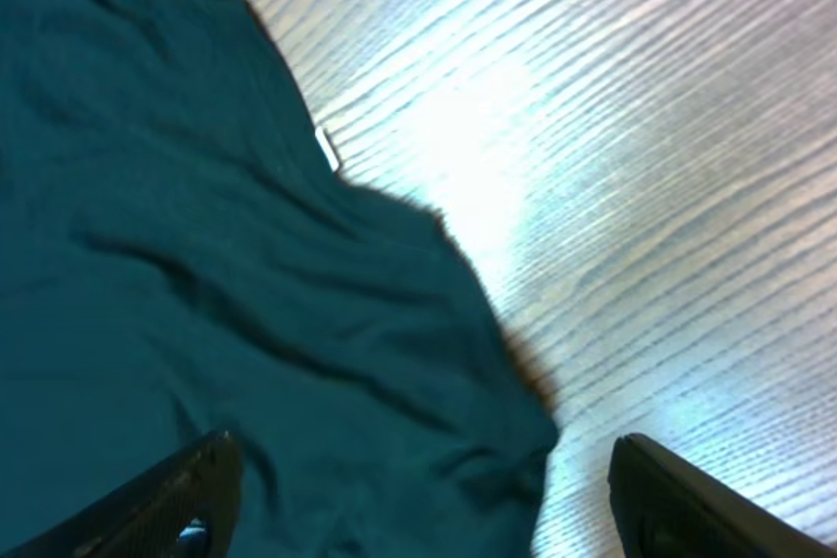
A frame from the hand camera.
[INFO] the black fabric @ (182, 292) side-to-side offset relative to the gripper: 6.4 inches left
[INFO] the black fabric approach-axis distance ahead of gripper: 9.0 inches
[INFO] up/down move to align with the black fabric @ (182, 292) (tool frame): 3.2 inches down
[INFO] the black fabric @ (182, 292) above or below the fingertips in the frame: above
